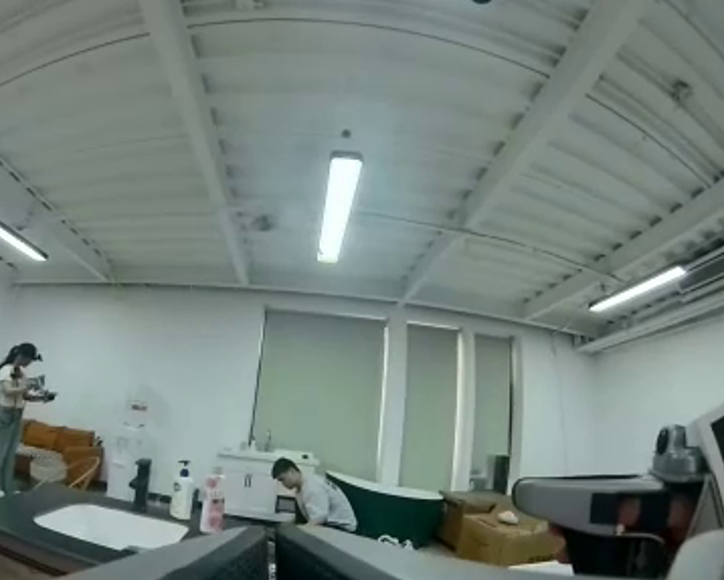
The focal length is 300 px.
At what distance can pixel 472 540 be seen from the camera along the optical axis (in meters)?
2.016

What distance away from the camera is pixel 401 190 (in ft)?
7.858

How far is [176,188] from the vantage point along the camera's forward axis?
217.0 cm

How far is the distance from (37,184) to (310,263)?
9.116 feet

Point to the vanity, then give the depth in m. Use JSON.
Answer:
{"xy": [67, 528], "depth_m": 0.406}

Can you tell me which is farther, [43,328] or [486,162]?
[43,328]

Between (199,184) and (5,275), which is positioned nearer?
(199,184)

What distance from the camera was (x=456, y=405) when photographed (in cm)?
368.3

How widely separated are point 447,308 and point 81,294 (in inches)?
187.40

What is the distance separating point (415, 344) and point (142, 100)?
3.563 m

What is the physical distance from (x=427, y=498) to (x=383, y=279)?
2.410 m

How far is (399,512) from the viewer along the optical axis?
96.05 inches

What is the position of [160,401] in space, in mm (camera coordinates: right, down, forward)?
(-2223, 1194, 2734)

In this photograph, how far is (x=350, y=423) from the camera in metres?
3.295

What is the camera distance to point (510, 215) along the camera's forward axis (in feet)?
8.494

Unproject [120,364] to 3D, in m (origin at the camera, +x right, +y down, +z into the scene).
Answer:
(-2.815, 0.775, 2.760)

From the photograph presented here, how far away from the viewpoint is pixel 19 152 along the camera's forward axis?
1359 mm

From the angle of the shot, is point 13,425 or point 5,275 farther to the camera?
point 5,275
